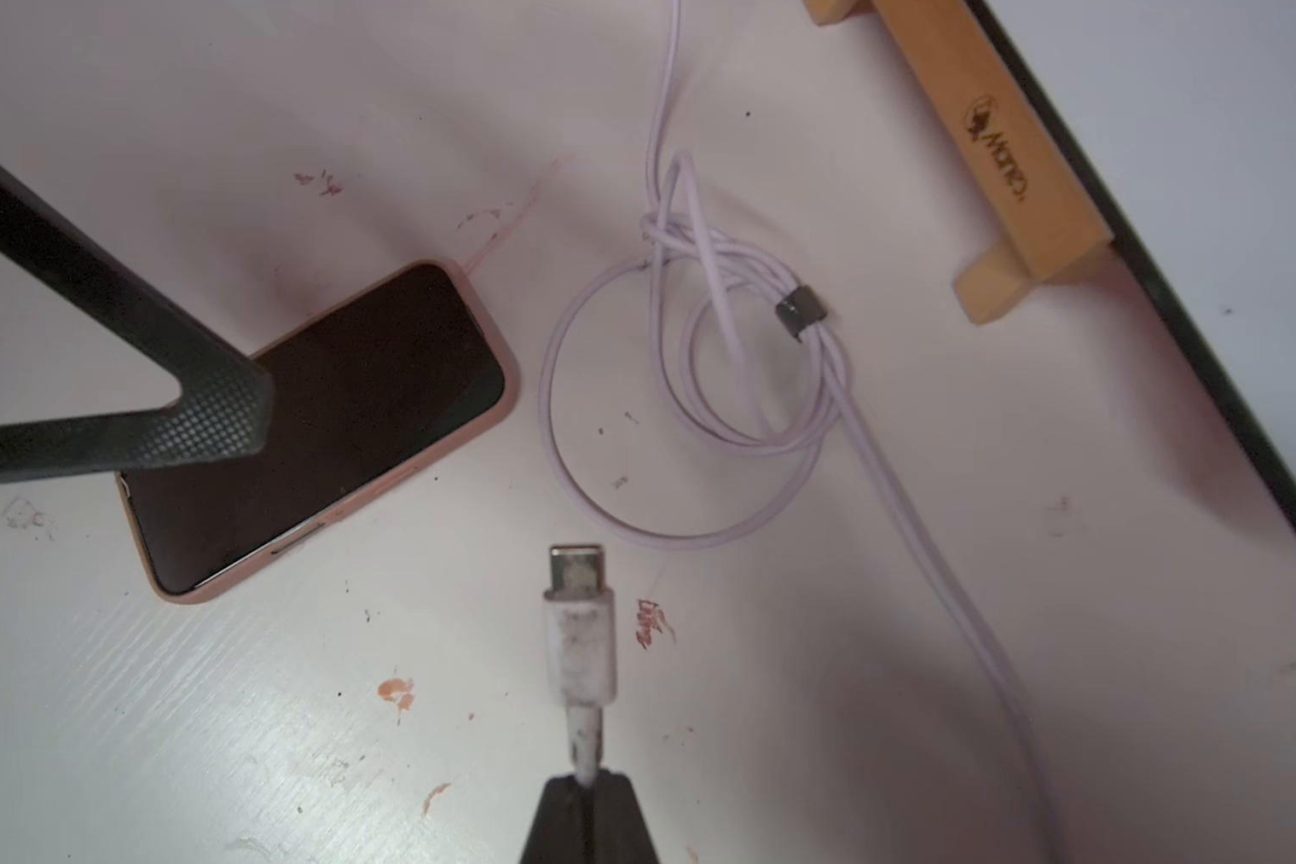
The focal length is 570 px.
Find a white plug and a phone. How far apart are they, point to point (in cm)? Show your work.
White plug: pixel (582, 679), depth: about 8.7 cm
Phone: pixel (395, 377), depth: about 22.7 cm
Gap across the image: about 9.9 cm
Depth gap = 22.7 - 8.7 = 14.0 cm
Total distance = sqrt(gap across the image^2 + depth gap^2) = sqrt(9.9^2 + 14.0^2) = 17.1 cm
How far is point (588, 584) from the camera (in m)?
0.088
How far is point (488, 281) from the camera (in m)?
0.248
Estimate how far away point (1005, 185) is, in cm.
18.6
